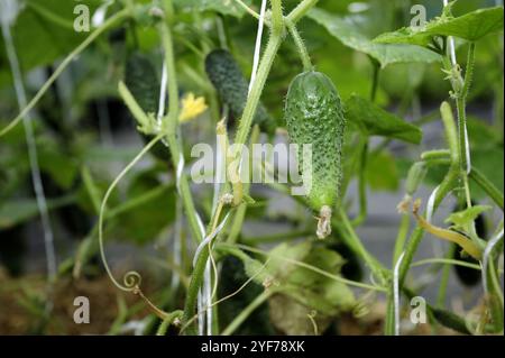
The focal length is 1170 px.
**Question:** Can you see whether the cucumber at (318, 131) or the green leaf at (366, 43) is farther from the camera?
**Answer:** The green leaf.

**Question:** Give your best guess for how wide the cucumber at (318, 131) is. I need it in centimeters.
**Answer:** 3.5 centimetres.

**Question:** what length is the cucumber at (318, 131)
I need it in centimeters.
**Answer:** 9.2 centimetres.

